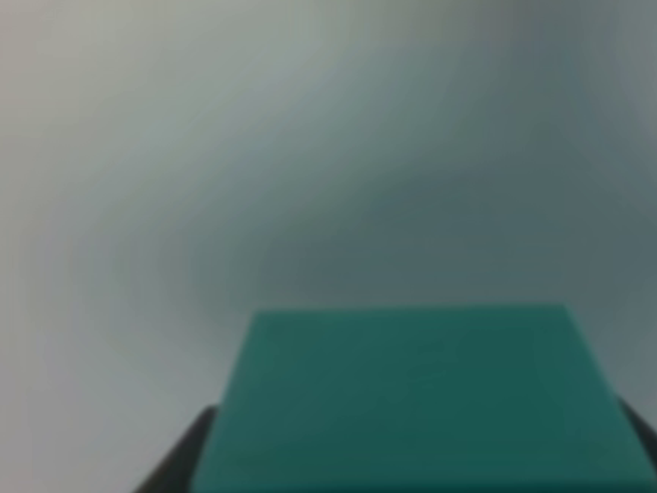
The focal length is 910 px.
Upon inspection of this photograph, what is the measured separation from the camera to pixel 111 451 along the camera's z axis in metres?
0.196

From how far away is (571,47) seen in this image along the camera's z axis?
16.5cm

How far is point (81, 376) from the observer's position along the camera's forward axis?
18.9cm

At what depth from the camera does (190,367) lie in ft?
0.619

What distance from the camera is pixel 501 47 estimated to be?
164 mm

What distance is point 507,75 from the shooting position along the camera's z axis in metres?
0.166

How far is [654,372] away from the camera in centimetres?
19.5

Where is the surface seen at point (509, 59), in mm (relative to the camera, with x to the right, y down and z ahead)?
(33, -34, 165)

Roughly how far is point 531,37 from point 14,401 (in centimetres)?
12.4

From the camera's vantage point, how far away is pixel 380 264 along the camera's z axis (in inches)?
7.25

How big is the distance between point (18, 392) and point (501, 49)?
0.117 meters

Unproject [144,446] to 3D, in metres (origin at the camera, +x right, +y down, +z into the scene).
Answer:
(-0.038, 0.042, 0.196)

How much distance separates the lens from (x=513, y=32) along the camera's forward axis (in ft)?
0.535

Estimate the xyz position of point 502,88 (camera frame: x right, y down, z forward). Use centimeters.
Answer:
(3.2, -2.9, 16.7)
